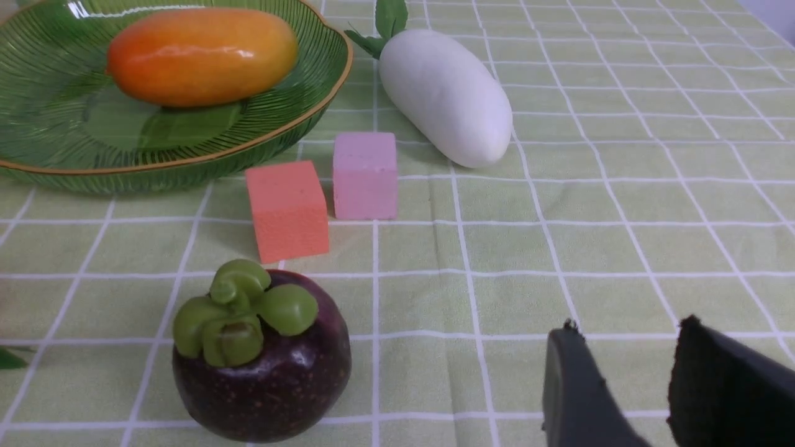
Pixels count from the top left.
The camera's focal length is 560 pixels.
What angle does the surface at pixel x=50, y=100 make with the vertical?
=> approx. 75°
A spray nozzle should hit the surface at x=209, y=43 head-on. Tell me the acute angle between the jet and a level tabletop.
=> approx. 56°
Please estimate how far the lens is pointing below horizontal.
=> approx. 43°
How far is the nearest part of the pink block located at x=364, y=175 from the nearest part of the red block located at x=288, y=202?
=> approx. 0.010 meters
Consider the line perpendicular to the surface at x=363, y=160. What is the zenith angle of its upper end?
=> approx. 7°
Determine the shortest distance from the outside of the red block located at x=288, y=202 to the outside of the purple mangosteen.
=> approx. 0.054 meters
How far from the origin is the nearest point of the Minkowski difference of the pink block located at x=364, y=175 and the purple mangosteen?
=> approx. 0.084 meters
